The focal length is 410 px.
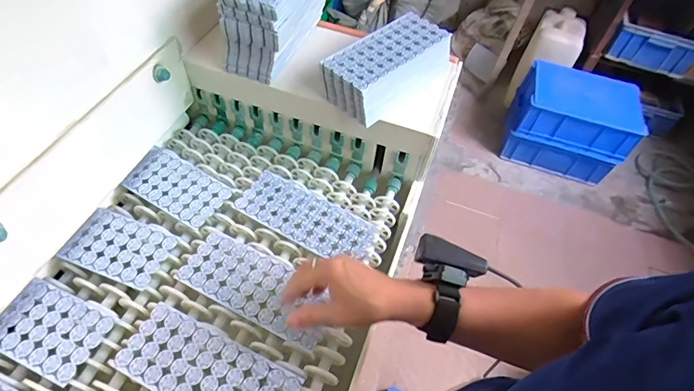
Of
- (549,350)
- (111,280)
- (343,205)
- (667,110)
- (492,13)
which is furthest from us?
(492,13)

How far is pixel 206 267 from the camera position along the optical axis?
537 millimetres

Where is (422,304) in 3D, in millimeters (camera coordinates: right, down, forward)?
(75, 108, 409)

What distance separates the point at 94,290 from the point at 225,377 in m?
0.211

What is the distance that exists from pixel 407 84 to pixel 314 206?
0.224 meters

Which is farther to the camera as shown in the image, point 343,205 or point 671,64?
point 671,64

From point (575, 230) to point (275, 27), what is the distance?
160.2 cm

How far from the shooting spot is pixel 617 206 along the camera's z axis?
1776 mm

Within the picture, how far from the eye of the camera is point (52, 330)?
477 mm

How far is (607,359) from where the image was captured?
23.4cm

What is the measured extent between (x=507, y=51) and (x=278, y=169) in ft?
5.792

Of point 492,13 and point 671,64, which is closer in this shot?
point 671,64

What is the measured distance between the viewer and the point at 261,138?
0.725m

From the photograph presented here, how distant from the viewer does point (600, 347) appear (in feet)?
0.808

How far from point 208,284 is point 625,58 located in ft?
5.925

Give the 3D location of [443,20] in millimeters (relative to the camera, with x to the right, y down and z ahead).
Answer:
(556, -1014, 2393)

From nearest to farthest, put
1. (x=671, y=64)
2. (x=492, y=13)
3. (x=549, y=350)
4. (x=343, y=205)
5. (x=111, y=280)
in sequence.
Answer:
1. (x=549, y=350)
2. (x=111, y=280)
3. (x=343, y=205)
4. (x=671, y=64)
5. (x=492, y=13)

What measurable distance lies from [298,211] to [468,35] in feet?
6.289

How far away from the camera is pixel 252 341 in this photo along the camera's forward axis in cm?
51.2

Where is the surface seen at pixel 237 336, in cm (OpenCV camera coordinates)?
(-13.6, 17.4, 51.1)

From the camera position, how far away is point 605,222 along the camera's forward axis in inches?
68.12

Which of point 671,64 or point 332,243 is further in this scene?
point 671,64

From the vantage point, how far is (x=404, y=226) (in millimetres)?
612
